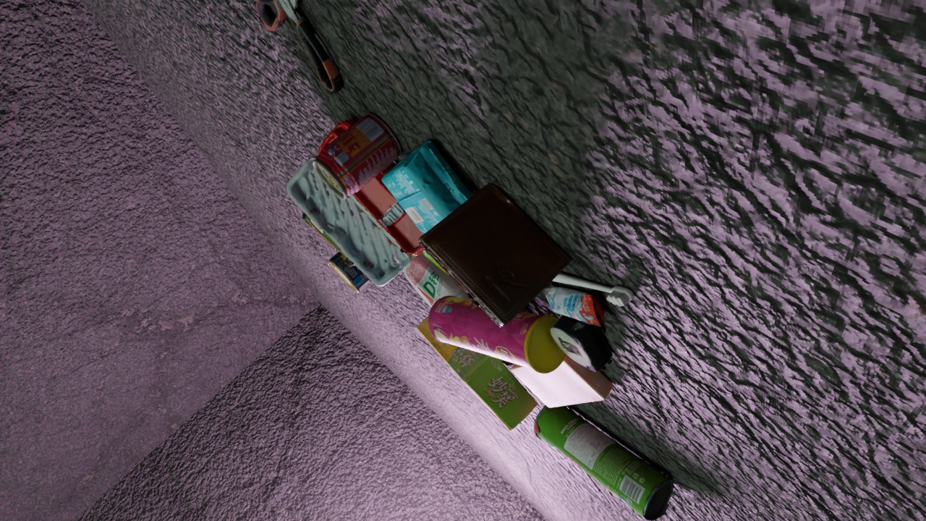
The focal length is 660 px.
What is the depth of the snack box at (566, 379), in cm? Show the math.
Edge pixels: (508, 366), (612, 387)
Real size ≈ 14.5 cm
Size in the image = √((612 − 508)² + (387 − 366)²) = 106 px
Distance from the camera = focal length × real size ÷ size in the image = 660 × 14.5 ÷ 106 = 90.3 cm
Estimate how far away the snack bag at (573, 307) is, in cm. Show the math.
Edge pixels: (543, 293), (603, 312)
Real size ≈ 6.8 cm
Size in the image = √((603 − 543)² + (312 − 293)²) = 63 px
Distance from the camera = focal length × real size ÷ size in the image = 660 × 6.8 ÷ 63 = 71.2 cm
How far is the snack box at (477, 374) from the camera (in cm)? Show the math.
Edge pixels: (425, 319), (524, 419)
Real size ≈ 24.6 cm
Size in the image = √((524 − 425)² + (419 − 319)²) = 141 px
Distance from the camera = focal length × real size ÷ size in the image = 660 × 24.6 ÷ 141 = 115.1 cm
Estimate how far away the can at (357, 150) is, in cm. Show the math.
Edge pixels: (324, 179), (390, 129)
Real size ≈ 10.2 cm
Size in the image = √((390 − 324)² + (179 − 129)²) = 83 px
Distance from the camera = focal length × real size ÷ size in the image = 660 × 10.2 ÷ 83 = 81.1 cm
